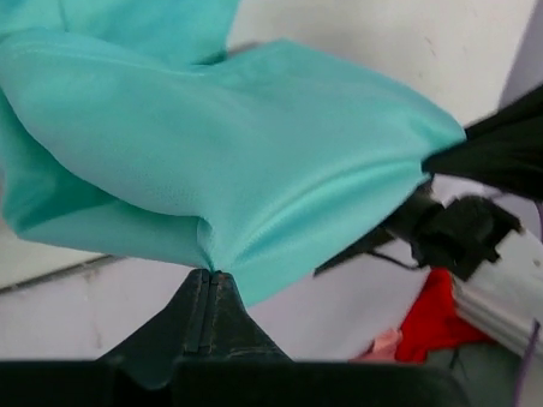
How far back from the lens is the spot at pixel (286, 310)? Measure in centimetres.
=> Roughly 58.3 cm
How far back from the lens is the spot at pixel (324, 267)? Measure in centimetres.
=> Roughly 59.7 cm
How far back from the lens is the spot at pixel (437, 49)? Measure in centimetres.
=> Roughly 54.9 cm
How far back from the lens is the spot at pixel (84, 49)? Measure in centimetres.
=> Roughly 24.7 cm
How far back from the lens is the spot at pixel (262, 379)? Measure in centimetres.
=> Roughly 3.3 cm
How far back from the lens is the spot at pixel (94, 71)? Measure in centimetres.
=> Roughly 23.9 cm
